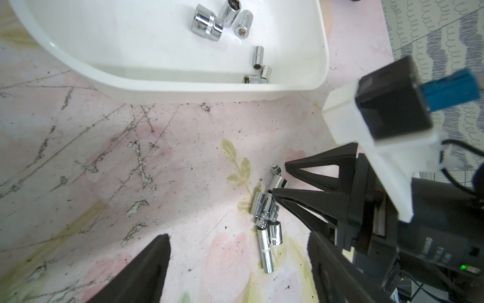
what correction lines the end effector up with the long socket? horizontal and vertical
Give it in cm. Write numbers in words.
three centimetres right and ten centimetres down
Please tell me the depth of the long socket as seen from the camera. Give it in cm. Write numbers in words.
twenty centimetres
